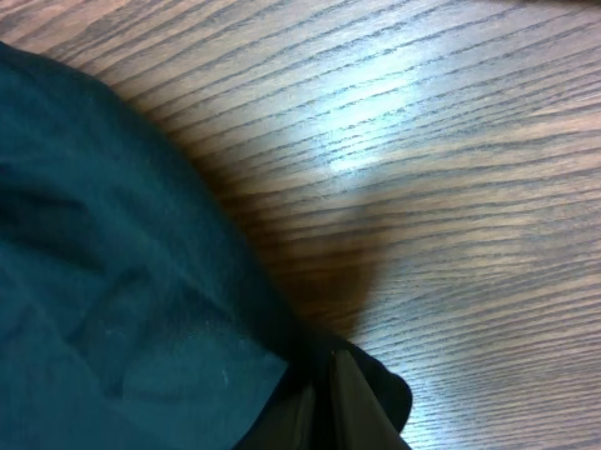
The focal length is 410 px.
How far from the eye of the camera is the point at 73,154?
21.5 cm

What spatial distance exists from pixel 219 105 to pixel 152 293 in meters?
0.105

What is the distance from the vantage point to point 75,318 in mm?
234

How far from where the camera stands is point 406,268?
0.200m

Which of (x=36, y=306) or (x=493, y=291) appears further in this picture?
(x=36, y=306)

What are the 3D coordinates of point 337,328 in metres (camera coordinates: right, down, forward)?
(0.020, 0.054, 0.213)

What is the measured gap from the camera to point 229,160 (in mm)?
211

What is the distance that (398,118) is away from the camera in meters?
0.190

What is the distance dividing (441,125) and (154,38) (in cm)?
15.0

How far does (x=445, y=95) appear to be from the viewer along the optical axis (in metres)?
0.184

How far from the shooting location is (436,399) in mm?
208

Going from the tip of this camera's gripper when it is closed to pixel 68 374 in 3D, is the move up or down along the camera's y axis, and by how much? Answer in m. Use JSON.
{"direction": "down", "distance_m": 0.054}

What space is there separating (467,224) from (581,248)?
0.174 ft

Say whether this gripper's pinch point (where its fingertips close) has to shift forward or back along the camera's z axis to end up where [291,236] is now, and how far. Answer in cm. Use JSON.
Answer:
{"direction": "forward", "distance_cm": 11.6}

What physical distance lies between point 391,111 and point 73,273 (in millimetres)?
190

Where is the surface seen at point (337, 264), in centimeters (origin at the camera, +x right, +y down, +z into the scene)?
(1.9, 2.0, 20.8)

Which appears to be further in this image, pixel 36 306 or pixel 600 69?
pixel 36 306

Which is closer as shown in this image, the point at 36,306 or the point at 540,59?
the point at 540,59

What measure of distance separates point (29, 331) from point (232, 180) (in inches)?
6.10

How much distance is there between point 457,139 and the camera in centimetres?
18.6

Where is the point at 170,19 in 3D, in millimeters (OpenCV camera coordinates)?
(-65, -103, 206)

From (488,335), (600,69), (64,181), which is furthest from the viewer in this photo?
(64,181)

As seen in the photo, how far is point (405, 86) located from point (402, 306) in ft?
0.354

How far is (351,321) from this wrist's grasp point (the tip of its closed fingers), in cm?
11.9

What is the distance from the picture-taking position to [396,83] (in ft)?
0.617

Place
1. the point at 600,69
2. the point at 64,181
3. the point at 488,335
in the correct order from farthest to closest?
the point at 64,181 > the point at 488,335 > the point at 600,69

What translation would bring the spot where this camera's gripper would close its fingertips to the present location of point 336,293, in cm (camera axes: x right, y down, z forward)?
(1.4, 0.1, 11.5)
